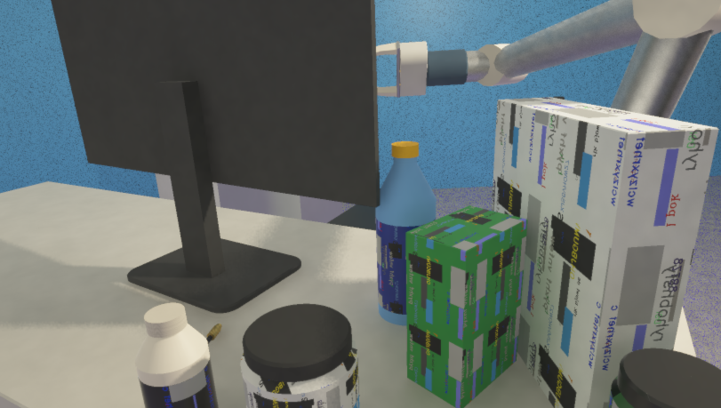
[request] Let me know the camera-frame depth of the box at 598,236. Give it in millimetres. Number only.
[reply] 321
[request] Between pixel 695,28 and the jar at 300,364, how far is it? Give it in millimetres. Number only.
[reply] 453
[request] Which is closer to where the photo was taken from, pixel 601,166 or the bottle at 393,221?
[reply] pixel 601,166
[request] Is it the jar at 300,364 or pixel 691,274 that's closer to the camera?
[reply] jar at 300,364
